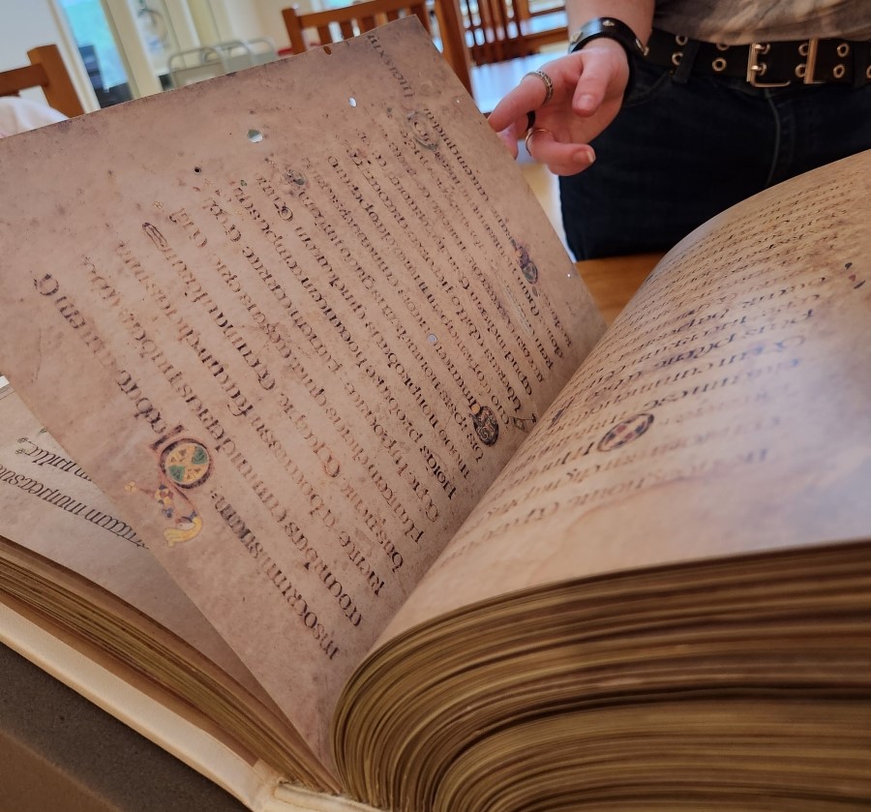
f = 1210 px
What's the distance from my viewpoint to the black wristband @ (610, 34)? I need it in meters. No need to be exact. about 1.14 meters
